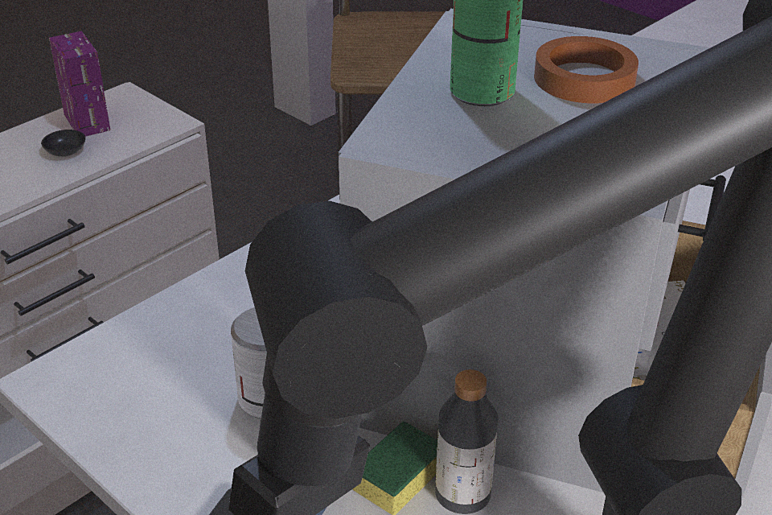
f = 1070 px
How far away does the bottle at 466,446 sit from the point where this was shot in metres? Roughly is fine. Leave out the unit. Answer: 1.04
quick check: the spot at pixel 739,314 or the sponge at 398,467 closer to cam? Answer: spot at pixel 739,314
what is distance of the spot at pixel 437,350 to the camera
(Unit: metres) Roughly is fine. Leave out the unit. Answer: 1.08
